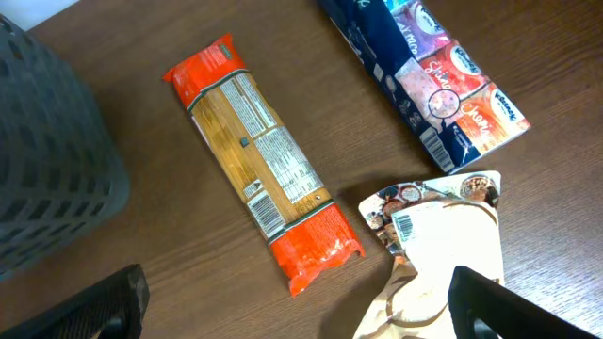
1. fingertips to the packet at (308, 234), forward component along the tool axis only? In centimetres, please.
17.9 cm
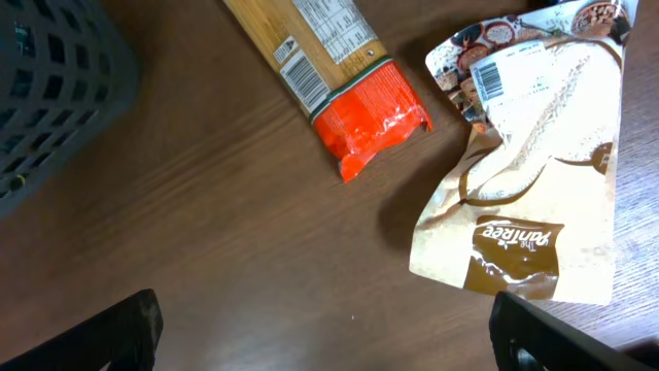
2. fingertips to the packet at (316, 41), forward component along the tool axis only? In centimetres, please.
21.4 cm
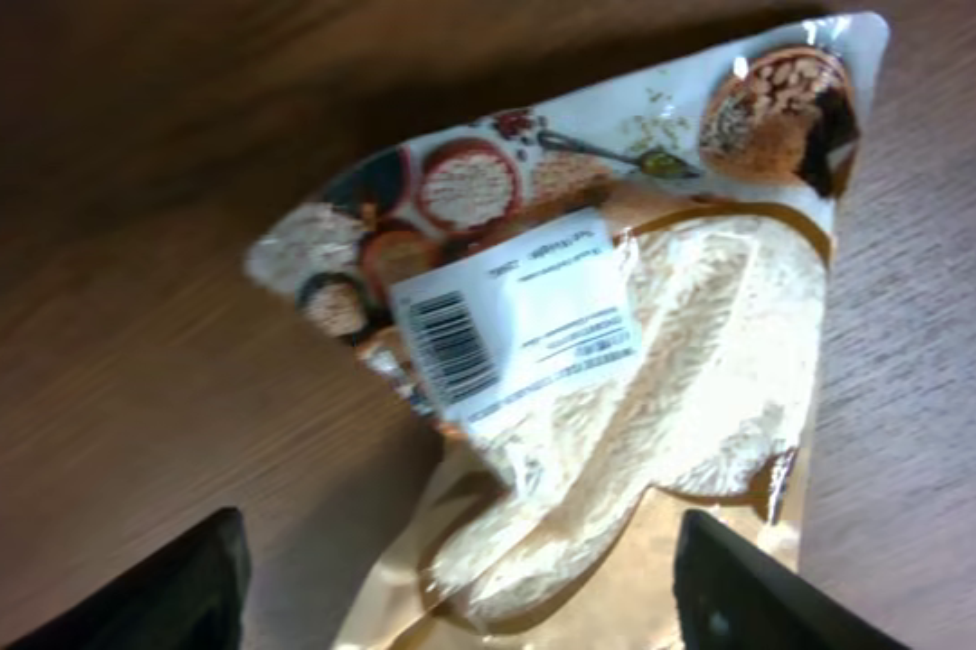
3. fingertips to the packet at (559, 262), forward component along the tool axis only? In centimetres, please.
4.1 cm
